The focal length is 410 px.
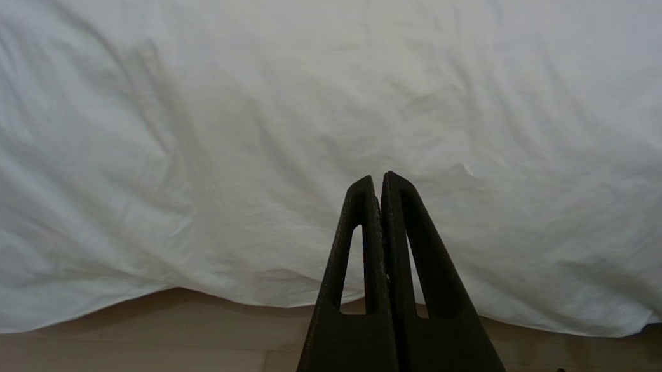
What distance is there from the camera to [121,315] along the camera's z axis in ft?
2.64

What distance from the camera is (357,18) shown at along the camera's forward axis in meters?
0.41

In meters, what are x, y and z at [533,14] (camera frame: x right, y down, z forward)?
(0.192, -0.163, 0.400)

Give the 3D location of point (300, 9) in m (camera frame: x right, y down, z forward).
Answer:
(-0.028, -0.167, 0.407)

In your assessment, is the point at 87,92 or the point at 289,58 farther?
the point at 87,92

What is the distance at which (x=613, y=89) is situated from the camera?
1.235ft

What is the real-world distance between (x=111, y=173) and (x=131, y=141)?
1.76 inches

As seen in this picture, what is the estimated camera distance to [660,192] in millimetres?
388

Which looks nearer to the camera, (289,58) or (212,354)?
(289,58)

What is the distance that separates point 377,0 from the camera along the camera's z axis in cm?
41.2

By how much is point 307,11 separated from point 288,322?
1.876ft

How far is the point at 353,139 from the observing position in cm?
40.0

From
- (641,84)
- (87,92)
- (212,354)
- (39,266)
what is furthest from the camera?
(212,354)

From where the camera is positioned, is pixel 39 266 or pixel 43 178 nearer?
pixel 43 178

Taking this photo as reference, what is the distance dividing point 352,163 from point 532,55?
0.636 ft

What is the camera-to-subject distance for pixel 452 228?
430 mm

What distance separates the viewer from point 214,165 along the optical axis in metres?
0.43

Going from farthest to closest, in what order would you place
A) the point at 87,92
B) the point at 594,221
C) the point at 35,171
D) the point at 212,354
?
1. the point at 212,354
2. the point at 35,171
3. the point at 87,92
4. the point at 594,221

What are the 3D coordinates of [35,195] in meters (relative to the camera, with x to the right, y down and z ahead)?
(-0.332, 0.011, 0.477)

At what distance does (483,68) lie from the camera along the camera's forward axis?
38.8cm

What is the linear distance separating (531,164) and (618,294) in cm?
22.6

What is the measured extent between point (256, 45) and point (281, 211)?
164 millimetres

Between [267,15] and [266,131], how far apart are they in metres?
0.11
